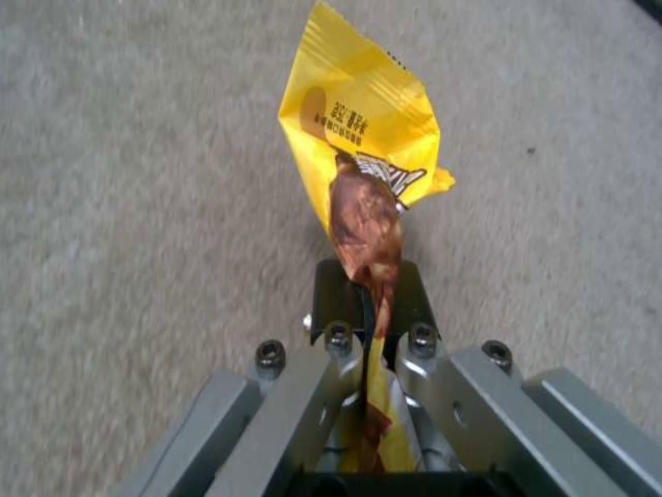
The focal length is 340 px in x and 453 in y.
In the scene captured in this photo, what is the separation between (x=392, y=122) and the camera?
13.0 cm

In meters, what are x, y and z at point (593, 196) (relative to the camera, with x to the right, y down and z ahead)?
(0.175, -0.025, 0.218)

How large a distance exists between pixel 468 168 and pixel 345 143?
3.68 inches

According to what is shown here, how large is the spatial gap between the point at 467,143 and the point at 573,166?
0.09 m

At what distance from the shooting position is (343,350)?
0.312 feet

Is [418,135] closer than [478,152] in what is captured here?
Yes

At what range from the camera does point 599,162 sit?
239 mm

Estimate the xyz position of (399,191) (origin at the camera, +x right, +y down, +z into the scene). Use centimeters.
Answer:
(2.7, -1.6, 13.1)

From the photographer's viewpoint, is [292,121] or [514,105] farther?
[514,105]

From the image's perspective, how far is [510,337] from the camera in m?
0.15

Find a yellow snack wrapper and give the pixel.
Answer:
(362, 159)

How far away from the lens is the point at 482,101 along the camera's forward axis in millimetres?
220

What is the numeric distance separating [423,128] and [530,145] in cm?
12.8

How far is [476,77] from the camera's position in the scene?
0.755 feet

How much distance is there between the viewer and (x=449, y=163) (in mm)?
185

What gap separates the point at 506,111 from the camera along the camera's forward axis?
225 millimetres

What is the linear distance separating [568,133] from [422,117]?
0.18 metres
